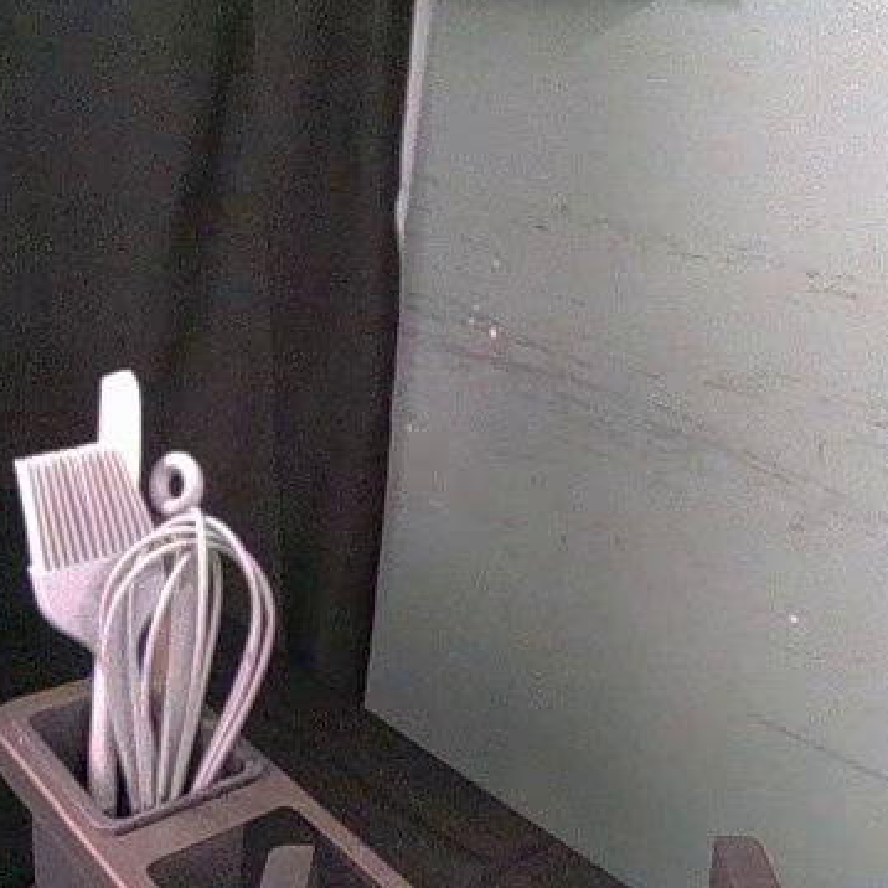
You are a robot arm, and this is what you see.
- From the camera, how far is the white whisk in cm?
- 24.5 cm
